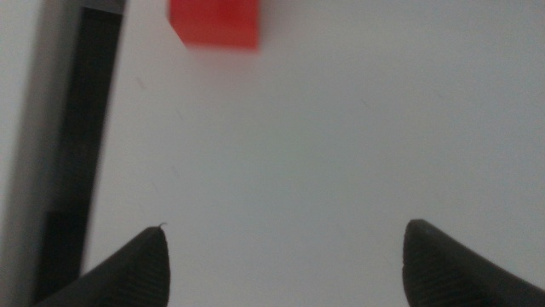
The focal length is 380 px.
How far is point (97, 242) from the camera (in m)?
0.269
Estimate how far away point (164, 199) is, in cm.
27.0
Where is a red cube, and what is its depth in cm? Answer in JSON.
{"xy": [215, 24], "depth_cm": 22.6}
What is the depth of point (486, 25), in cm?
27.7
